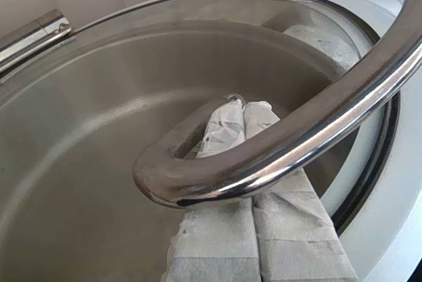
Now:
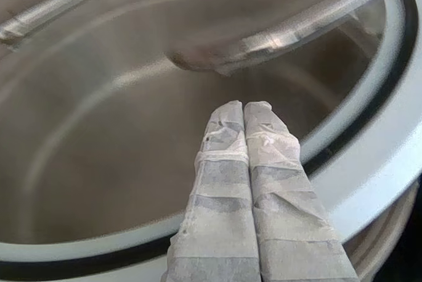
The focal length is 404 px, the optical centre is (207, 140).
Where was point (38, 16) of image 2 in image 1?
[6, 61]
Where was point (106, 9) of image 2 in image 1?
[76, 51]
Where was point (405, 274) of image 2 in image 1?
out of view
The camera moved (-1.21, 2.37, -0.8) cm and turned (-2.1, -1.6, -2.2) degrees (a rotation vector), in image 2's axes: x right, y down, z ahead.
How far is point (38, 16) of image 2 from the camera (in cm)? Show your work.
Same point in image 1: (6, 61)
Lens distortion: small
With the camera's turn undone = (6, 61) rotated by (2.1, 1.6, 2.2) degrees = (22, 39)
Disparity in y = 39 - 16 = 23 px
Pixels from centre = 39 - 140 = -101 px
Depth = (focal length * move down - pixels from centre * move ahead) / disparity = (404 * 2.37 - (-101) * (-0.8)) / 23 = (957.48 - 80.8) / 23 = 876.68 / 23 = 38.1 cm
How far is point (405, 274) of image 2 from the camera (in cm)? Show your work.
Same point in image 1: out of view, so can't triangulate
Depth ~ 30.2 cm
